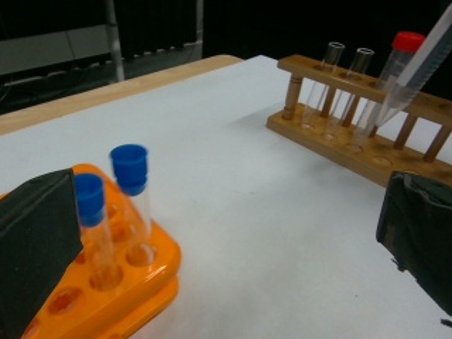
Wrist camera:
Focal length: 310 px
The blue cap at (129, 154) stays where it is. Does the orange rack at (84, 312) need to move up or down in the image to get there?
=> up
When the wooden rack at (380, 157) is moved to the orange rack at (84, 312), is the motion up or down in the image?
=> down
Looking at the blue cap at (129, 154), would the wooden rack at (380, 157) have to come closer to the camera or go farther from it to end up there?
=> closer
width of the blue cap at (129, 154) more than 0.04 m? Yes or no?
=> no
